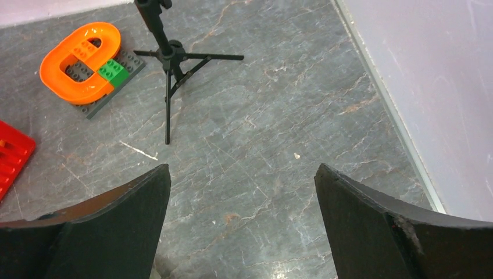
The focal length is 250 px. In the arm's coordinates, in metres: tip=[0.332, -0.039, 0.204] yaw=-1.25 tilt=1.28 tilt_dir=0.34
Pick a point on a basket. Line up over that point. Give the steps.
Basket: at (16, 152)
Where the gripper would land: (252, 210)
Gap right in the image ~ -0.324 m
Gap up in the image ~ 0.074 m
Image right, in the arm's axes = (cos(yaw), sin(yaw)) = (cos(-1.25), sin(-1.25)) = (0.315, -0.949)
Image up, in the arm's axes = (-sin(yaw), cos(yaw)) = (0.949, 0.315)
Move = gap right * image right + gap up * image up = -0.324 * (0.315, -0.949) + 0.074 * (0.949, 0.315) = (-0.032, 0.331) m
Goal = tip + move = (0.332, -0.039) + (-0.032, 0.331) = (0.300, 0.292) m
Length of the move = sqrt((-0.032)**2 + 0.331**2) = 0.333 m
Lined up already (within 0.02 m)? 0.333 >= 0.02, so no
